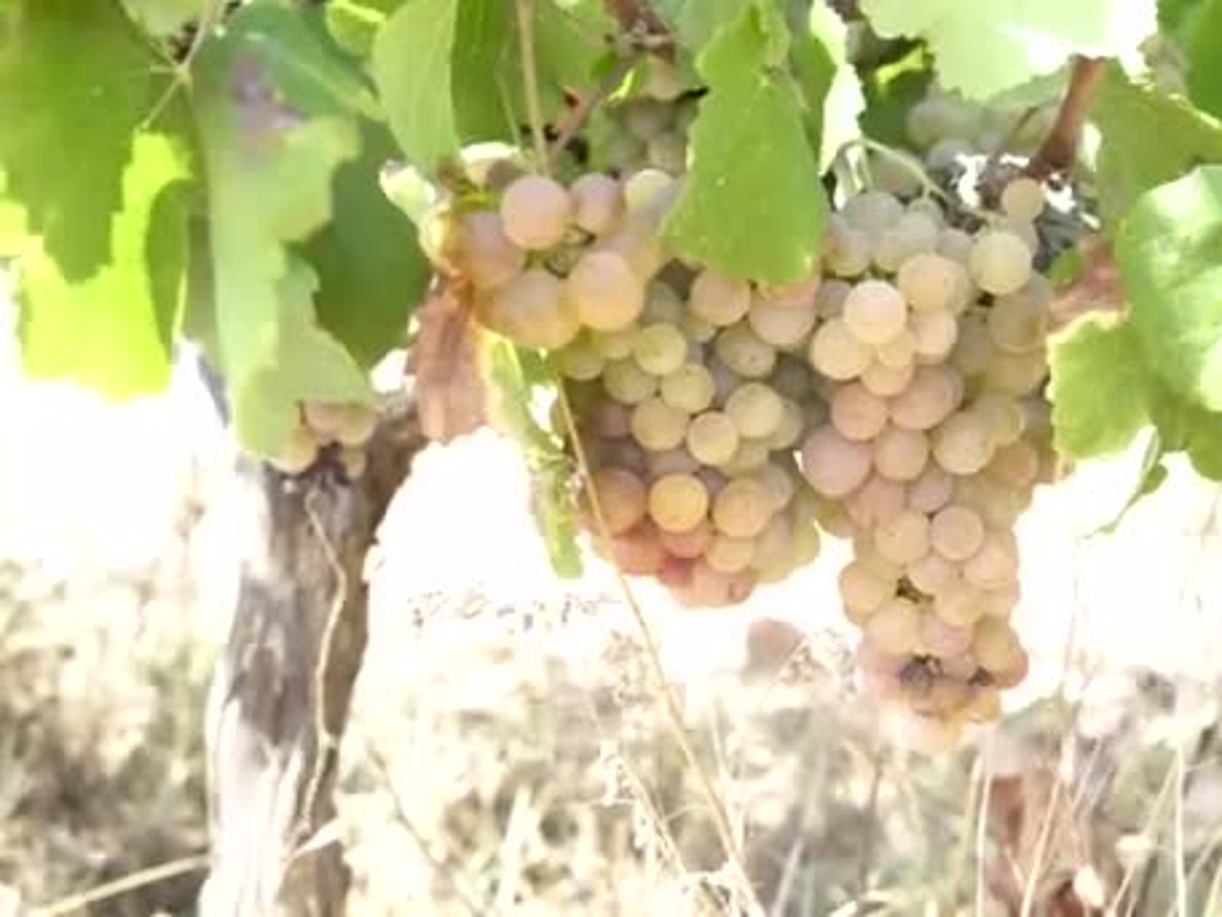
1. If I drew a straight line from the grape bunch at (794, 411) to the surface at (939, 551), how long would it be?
Approx. 57 mm.
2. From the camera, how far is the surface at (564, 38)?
Approx. 1024 mm.
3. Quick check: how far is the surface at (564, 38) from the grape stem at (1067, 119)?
Approx. 132 mm.
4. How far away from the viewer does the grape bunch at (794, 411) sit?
Approx. 1028 mm.
